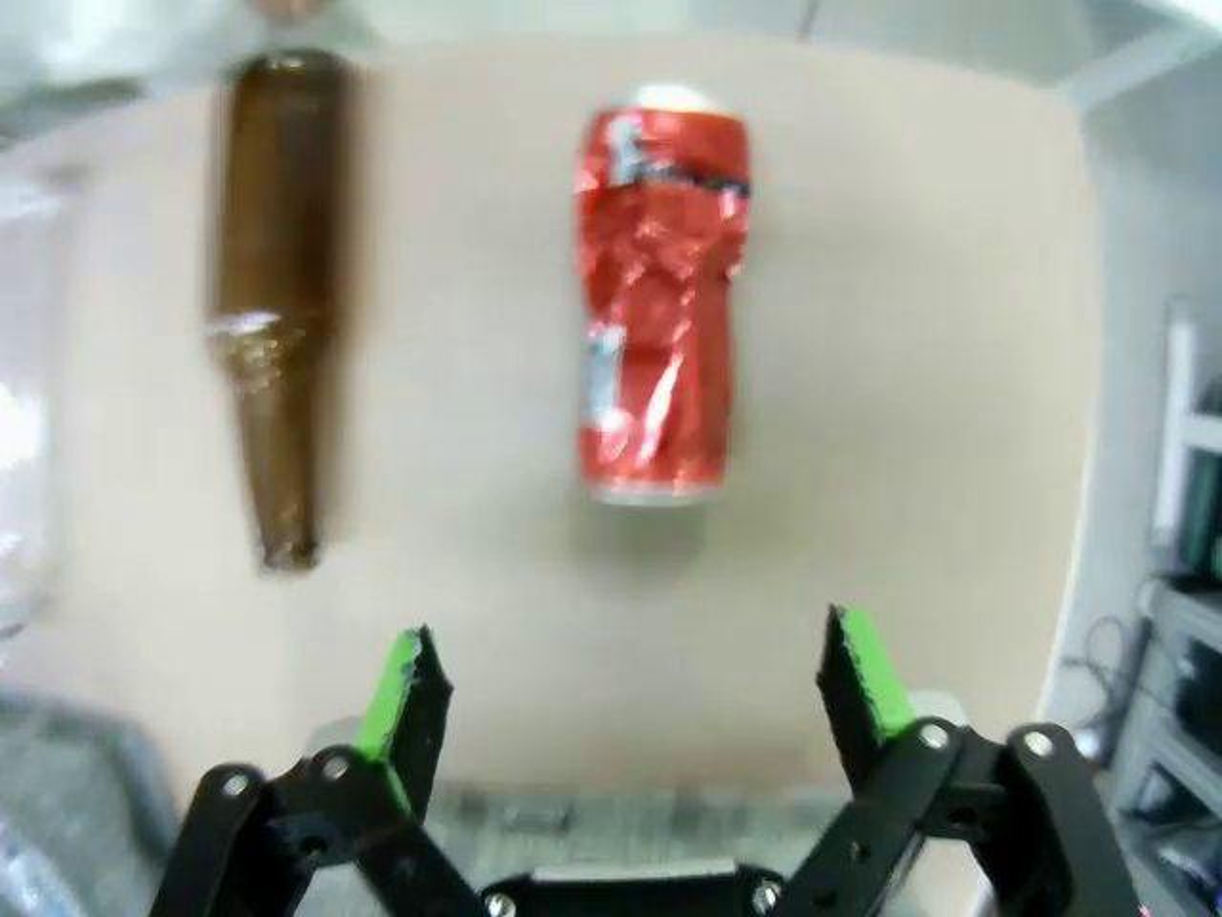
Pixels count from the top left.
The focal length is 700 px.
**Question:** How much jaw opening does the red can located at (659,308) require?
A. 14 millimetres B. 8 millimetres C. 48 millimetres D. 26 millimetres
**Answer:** C

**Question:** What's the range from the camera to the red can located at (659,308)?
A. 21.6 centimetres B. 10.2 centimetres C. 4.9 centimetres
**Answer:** A

